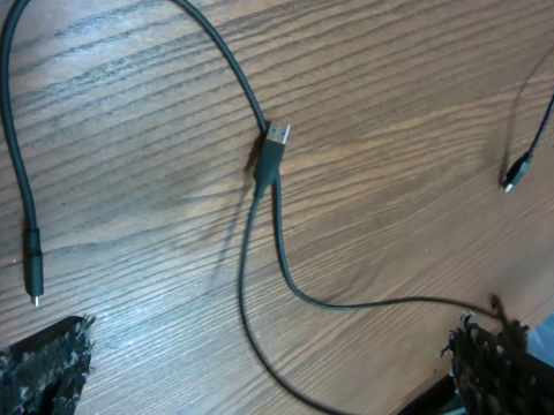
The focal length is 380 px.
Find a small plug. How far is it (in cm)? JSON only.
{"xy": [518, 171], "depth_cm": 38.8}
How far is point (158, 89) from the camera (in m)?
0.200
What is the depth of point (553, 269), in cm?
57.7
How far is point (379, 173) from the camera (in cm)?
30.9
